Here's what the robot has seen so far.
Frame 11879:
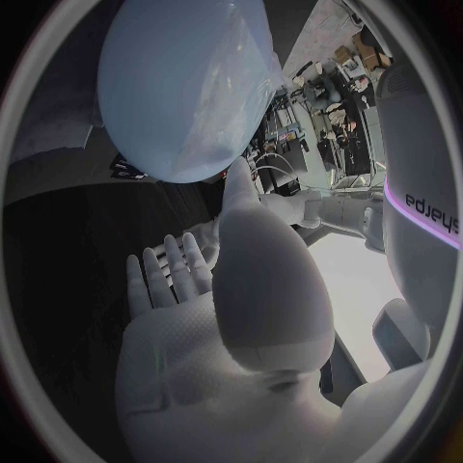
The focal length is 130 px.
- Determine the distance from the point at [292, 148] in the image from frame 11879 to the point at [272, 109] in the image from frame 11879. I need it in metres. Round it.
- 0.4 m
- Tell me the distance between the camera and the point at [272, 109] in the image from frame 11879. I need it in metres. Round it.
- 1.2 m
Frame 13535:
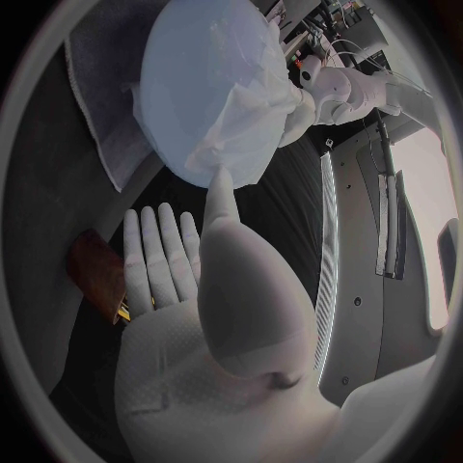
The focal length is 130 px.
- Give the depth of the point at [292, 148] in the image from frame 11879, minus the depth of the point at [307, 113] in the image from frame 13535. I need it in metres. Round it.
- 1.1 m
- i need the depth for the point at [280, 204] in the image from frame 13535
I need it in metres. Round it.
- 1.1 m
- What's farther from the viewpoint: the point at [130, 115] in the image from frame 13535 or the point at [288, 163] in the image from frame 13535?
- the point at [288, 163] in the image from frame 13535
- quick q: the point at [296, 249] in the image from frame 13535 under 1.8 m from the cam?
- yes
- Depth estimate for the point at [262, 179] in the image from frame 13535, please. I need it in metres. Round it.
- 1.0 m
